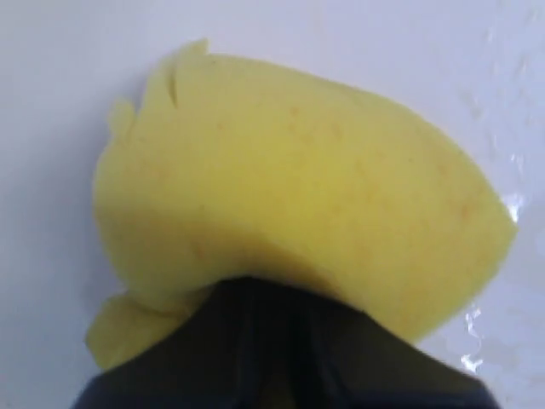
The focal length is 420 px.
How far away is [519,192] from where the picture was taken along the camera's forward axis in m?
0.126

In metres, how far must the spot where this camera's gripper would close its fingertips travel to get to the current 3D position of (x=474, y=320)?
0.074

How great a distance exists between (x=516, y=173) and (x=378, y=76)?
0.050m

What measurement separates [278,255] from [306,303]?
0.94 inches

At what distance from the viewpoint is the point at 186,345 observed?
68 millimetres

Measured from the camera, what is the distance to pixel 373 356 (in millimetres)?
64

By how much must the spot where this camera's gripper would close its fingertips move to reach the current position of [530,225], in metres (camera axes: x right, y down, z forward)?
(0.078, -0.020, 0.010)

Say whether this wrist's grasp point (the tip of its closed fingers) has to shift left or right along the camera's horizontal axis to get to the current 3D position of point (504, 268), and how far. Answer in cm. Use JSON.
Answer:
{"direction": "right", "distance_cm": 7.3}

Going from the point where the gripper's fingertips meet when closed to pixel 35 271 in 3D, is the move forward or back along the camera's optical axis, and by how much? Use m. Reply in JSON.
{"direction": "forward", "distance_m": 0.036}

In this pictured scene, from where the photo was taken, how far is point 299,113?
11.3 cm

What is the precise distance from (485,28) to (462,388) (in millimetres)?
93

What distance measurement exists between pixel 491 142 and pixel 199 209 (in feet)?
0.277

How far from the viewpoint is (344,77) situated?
118 mm

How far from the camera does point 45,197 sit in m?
0.143

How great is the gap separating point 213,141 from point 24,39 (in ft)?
0.212

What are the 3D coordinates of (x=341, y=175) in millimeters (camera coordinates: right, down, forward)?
(19, -3, 111)

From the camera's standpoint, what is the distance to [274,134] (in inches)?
4.38

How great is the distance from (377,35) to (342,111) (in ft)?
0.071

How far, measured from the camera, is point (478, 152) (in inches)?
4.81

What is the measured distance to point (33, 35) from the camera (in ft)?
0.400

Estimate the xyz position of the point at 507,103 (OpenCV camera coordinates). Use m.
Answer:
(0.065, -0.023, 0.116)

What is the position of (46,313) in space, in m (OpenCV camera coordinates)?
(-0.086, 0.049, 0.163)
